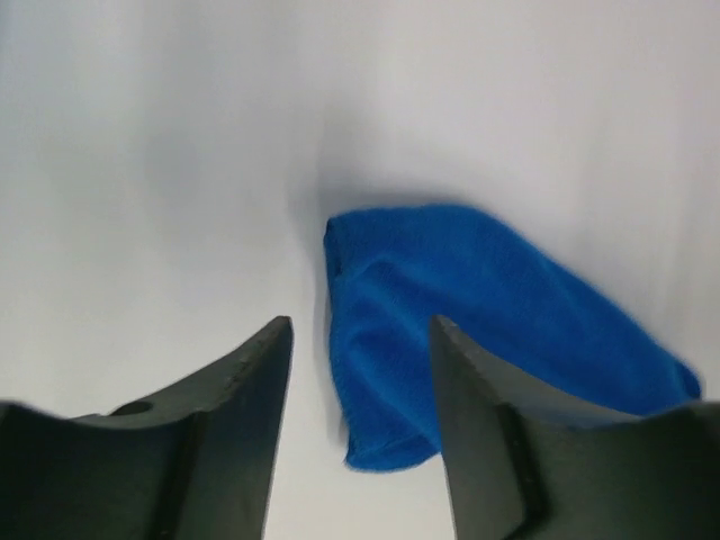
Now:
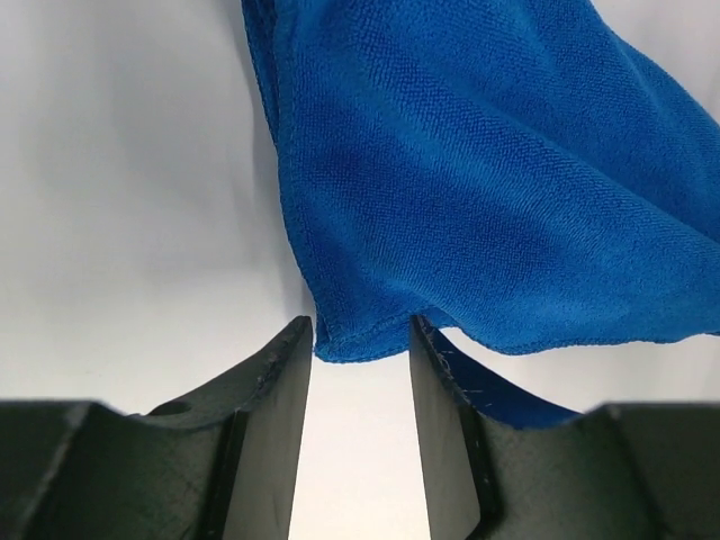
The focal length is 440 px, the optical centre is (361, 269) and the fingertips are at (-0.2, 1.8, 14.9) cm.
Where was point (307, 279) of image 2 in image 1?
[343, 409]
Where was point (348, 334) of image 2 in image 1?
[368, 449]
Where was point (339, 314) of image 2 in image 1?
[363, 434]
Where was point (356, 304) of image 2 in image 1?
[375, 427]
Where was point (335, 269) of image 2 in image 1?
[361, 403]
